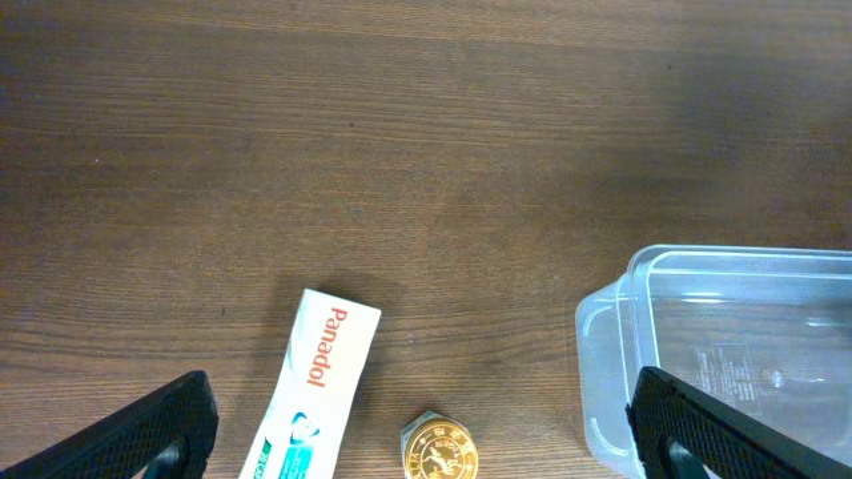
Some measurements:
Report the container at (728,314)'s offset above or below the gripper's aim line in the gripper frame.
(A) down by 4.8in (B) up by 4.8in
A

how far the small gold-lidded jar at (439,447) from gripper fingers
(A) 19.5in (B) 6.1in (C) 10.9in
B

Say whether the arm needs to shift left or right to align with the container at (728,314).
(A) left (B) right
B

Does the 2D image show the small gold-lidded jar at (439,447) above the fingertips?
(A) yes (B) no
B

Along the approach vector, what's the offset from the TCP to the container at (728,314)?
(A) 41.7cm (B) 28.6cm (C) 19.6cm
C

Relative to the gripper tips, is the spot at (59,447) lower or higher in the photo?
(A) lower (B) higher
A

